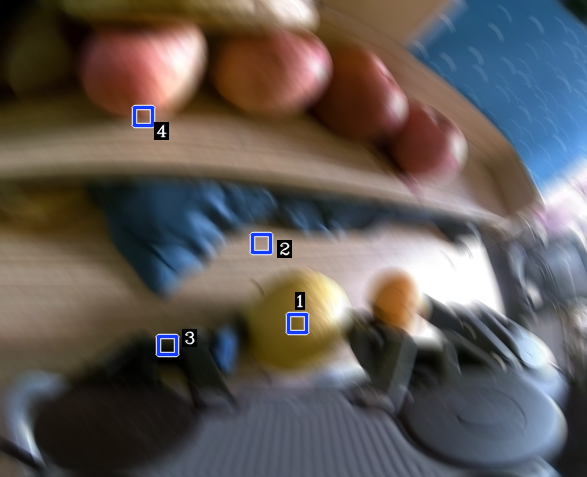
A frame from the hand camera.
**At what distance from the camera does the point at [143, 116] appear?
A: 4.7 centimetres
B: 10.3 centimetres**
B

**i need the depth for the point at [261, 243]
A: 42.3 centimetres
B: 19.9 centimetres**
B

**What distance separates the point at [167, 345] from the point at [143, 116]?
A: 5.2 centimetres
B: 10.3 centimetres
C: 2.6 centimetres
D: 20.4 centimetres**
B

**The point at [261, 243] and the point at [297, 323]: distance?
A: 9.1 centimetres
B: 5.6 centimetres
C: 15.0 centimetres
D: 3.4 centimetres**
A

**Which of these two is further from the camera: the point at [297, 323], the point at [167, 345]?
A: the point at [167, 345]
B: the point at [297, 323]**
B

